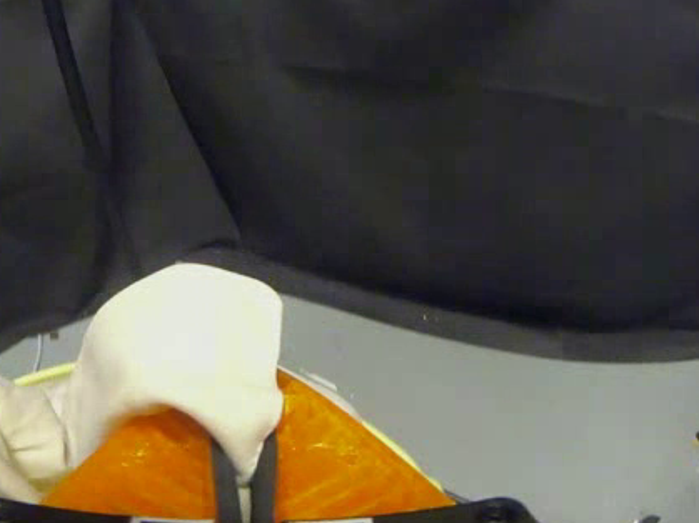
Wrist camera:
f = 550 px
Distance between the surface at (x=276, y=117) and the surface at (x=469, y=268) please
47.7 centimeters
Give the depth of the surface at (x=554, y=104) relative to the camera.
74.3 centimeters
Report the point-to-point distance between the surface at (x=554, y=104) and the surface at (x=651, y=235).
32.0 centimeters
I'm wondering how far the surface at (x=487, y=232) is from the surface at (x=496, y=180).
11.5 centimeters
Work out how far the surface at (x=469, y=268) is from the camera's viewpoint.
99.4 centimeters
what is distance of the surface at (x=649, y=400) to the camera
87.0 centimeters
